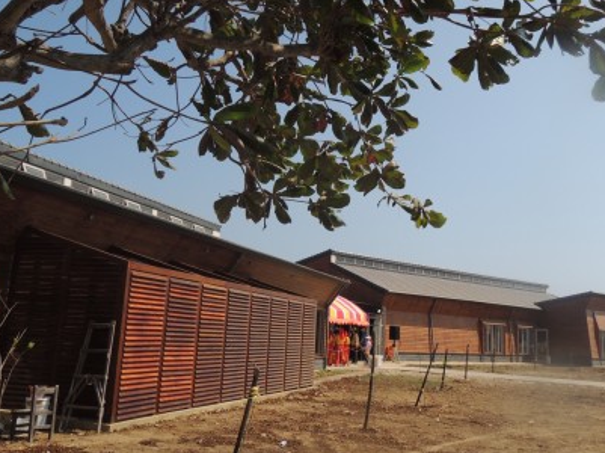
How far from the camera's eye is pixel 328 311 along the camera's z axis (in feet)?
87.9

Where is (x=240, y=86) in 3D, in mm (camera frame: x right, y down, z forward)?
(-544, -1233, 5572)

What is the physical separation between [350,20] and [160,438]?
7.70 m

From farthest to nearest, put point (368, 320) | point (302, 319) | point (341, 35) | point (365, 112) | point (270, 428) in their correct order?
point (368, 320) → point (302, 319) → point (270, 428) → point (365, 112) → point (341, 35)

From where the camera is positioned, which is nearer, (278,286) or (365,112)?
(365,112)

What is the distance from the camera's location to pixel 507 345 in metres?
39.6

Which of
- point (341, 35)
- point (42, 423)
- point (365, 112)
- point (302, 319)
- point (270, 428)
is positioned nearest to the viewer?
point (341, 35)

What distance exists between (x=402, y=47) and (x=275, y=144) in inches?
62.6

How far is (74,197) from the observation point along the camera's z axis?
10.8 metres

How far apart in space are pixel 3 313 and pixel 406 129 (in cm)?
835

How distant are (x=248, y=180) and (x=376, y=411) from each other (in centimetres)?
991

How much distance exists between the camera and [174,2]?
4.16m

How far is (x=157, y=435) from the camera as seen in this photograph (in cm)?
995

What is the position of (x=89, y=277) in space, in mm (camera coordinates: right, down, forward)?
(-3472, 817, 10537)

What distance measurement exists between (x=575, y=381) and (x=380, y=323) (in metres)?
9.53

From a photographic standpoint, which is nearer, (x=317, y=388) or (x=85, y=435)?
(x=85, y=435)

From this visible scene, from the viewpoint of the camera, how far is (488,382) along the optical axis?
78.2 feet

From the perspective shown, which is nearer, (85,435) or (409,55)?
(409,55)

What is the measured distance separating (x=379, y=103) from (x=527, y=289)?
50.3 metres

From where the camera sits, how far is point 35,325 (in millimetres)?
10557

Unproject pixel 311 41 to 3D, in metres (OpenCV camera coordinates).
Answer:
(0.06, -1.27, 4.33)

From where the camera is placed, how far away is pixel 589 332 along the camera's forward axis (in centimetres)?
3970

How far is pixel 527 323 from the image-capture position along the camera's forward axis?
4147 cm
